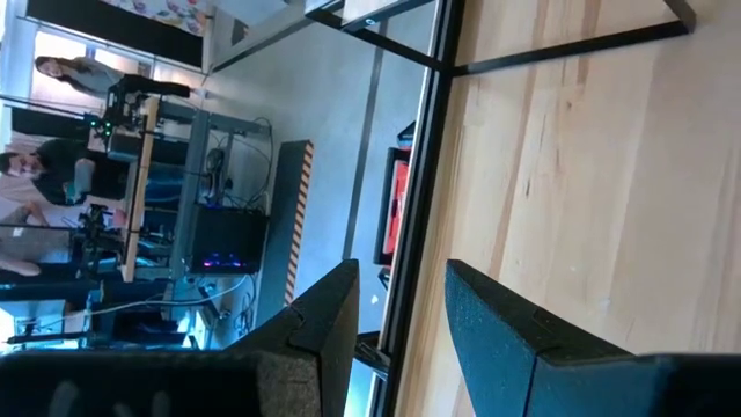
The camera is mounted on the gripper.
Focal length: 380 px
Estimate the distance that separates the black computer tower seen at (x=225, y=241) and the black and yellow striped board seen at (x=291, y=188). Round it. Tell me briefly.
Approximately 64 cm.
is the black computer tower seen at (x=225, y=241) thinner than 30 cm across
Nope.
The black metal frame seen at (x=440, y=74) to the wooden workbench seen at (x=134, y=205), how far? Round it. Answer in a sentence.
They're about 255 cm apart.
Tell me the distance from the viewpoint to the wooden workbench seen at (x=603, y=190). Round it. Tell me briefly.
About 27 cm from the camera.
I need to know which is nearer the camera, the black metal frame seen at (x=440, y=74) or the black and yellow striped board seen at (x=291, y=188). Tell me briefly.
Closer: the black metal frame
